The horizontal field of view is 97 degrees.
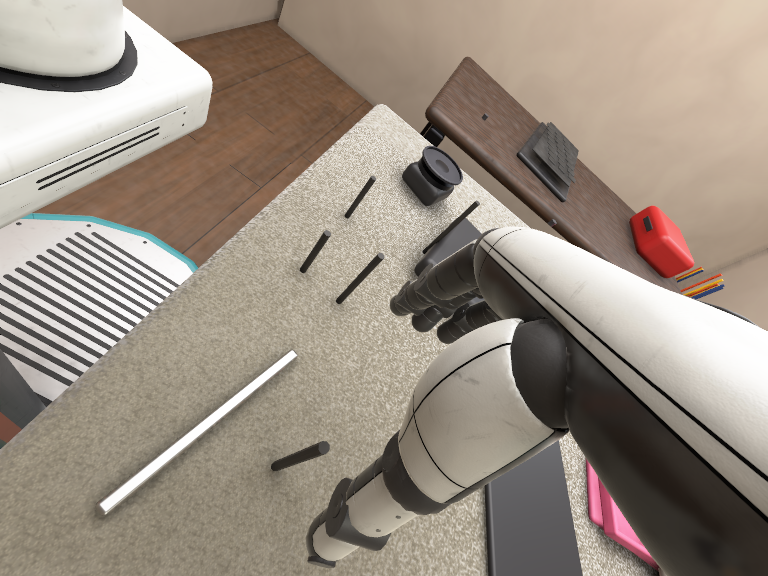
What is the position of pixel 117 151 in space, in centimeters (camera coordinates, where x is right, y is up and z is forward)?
(-26.1, 13.4, 33.4)

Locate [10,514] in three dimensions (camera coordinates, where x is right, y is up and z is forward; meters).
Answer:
(-0.280, -0.170, 0.255)

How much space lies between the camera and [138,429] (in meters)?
0.32

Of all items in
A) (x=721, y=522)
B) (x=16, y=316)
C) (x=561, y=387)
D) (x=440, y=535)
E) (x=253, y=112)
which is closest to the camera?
(x=721, y=522)

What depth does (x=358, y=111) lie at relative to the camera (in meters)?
2.28

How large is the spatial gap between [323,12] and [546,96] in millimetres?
1491

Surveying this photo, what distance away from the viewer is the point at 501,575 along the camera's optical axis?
42.3cm

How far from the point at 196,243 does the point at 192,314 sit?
954mm

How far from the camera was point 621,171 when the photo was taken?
222.3cm

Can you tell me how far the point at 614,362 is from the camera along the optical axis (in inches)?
3.03

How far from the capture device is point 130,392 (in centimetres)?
32.9

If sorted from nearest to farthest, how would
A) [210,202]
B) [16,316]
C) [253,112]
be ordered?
[16,316]
[210,202]
[253,112]

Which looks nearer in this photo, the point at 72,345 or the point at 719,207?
the point at 72,345

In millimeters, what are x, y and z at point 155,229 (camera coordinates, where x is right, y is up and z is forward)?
(-780, 200, 1162)

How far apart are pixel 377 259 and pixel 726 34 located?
2.44 meters

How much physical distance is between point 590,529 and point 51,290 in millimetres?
1115

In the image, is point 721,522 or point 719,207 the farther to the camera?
point 719,207

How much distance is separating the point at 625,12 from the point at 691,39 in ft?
1.18

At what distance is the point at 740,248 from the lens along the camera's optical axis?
230.9 cm

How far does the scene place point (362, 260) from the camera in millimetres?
583

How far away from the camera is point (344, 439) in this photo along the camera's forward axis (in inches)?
16.36

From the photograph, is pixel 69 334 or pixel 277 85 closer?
pixel 69 334

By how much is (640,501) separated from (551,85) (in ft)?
8.27
